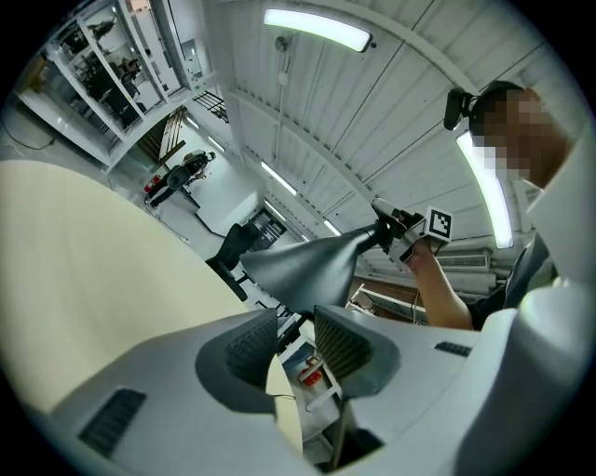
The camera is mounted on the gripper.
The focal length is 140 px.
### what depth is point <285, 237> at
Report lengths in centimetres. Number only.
541.7

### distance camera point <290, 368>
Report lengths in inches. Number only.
51.4

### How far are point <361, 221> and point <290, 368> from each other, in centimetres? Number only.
310.6

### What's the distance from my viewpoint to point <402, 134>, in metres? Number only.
1.186

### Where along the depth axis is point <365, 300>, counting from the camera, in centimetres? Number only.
373.5

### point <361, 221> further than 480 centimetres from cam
No.

